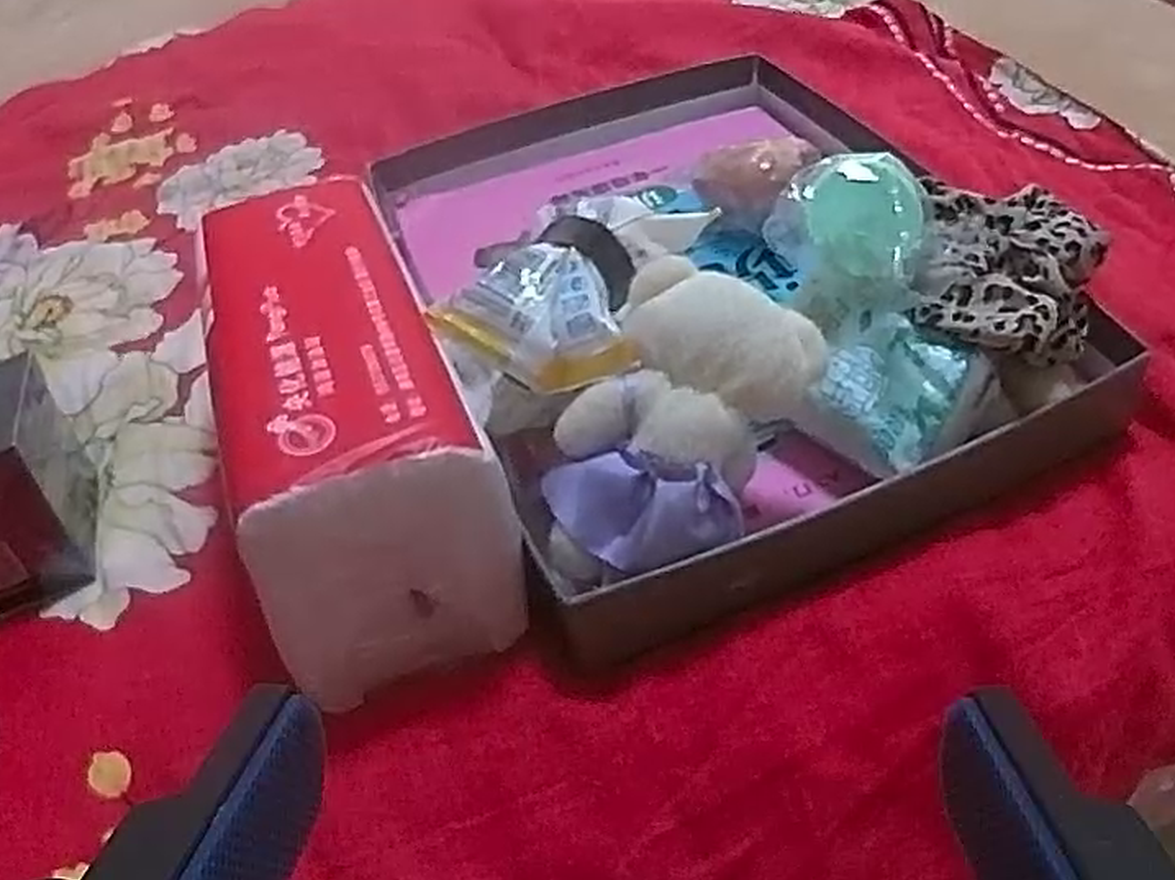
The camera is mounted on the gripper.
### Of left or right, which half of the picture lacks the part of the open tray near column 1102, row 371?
left

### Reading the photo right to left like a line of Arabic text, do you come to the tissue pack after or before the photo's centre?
after

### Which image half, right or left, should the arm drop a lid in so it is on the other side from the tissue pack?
right

